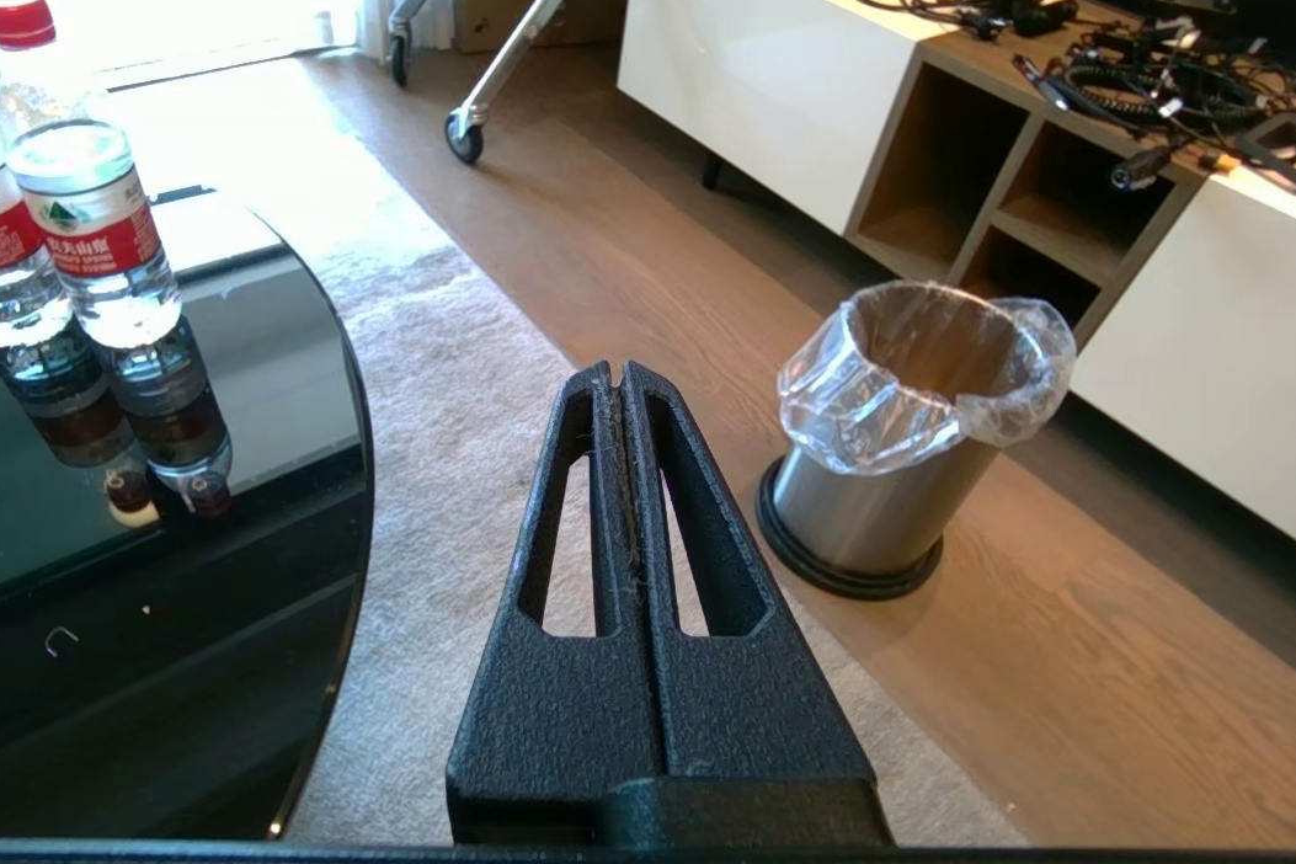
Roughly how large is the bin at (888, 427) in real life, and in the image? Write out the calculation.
Real span ≈ 36.4 cm
Edge pixels: (786, 562), (986, 300)
Apparent span = √((986 − 786)² + (562 − 300)²) = 330 px
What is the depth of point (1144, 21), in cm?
109.7
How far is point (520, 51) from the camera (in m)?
1.454
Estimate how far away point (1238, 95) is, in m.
0.893
